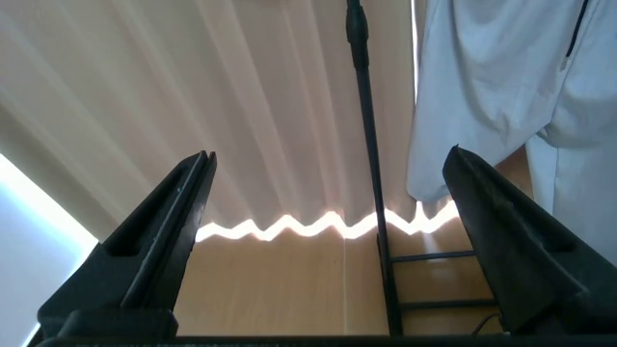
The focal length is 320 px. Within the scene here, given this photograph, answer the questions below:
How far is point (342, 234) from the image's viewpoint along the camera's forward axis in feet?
3.900

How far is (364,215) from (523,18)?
78.4 cm

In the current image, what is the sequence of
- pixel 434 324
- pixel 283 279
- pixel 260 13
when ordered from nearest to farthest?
pixel 260 13
pixel 434 324
pixel 283 279

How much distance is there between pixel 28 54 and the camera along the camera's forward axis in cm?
82.8

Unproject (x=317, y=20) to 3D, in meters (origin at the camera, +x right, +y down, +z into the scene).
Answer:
(0.023, -0.335, 0.689)

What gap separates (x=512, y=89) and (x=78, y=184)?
1.426 meters

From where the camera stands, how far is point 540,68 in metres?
0.512

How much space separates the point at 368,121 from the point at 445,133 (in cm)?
23.2

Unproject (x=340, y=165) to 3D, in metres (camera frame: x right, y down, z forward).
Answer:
(0.104, -0.025, 0.976)

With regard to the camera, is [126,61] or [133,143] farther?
[133,143]

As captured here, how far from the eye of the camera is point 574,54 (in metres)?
0.447

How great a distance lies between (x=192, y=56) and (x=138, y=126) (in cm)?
33.0

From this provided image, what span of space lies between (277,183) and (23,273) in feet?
3.082

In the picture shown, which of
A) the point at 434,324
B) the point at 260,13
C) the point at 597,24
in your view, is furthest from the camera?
the point at 434,324

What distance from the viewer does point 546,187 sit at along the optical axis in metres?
0.623

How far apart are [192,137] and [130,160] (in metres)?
0.279

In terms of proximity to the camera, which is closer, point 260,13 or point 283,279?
point 260,13

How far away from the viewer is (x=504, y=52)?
1.763 feet

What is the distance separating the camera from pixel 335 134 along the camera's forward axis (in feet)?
2.947

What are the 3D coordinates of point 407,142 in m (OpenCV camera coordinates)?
(0.286, -0.089, 0.901)

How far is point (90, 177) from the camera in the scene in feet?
3.812

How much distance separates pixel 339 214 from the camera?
116.6cm

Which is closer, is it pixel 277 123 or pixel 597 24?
pixel 597 24
